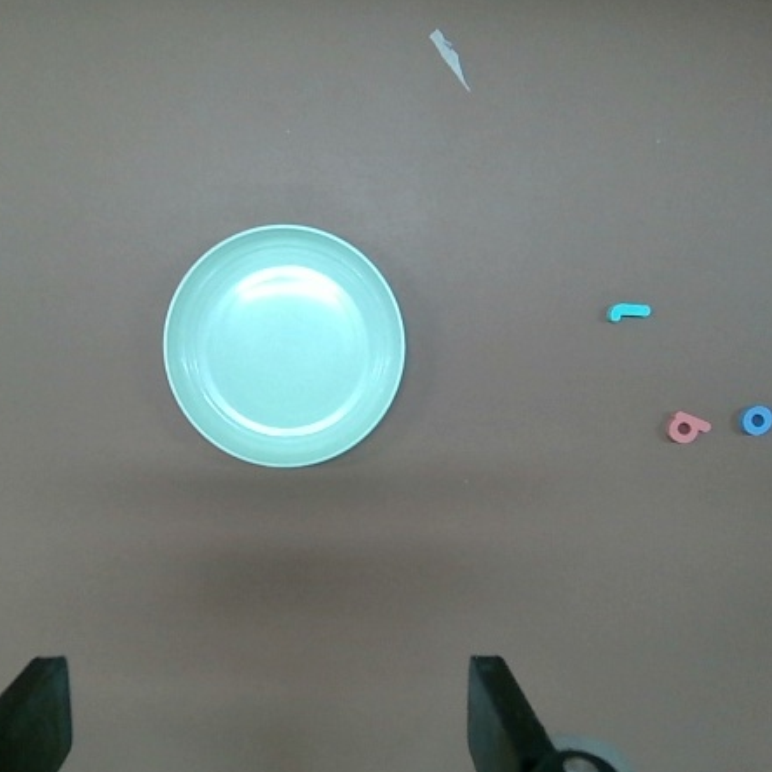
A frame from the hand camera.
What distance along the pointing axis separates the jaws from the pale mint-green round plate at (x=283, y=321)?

Estimated 417 mm.

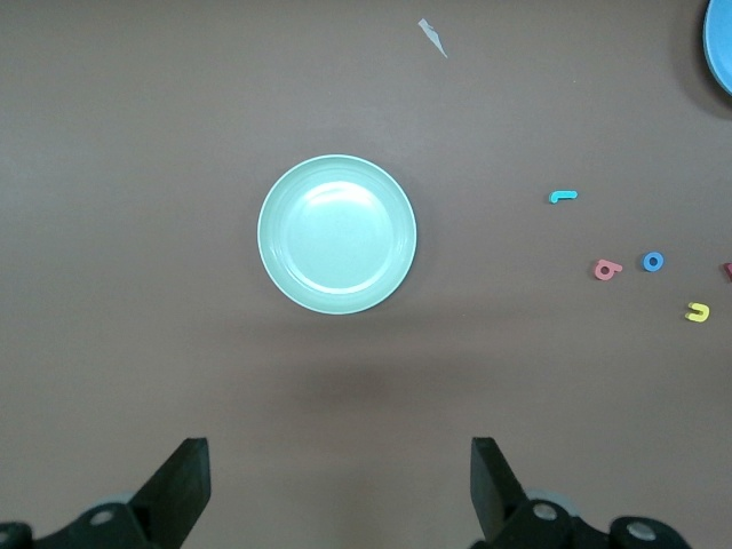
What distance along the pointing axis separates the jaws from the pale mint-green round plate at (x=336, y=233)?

Estimated 416 mm.

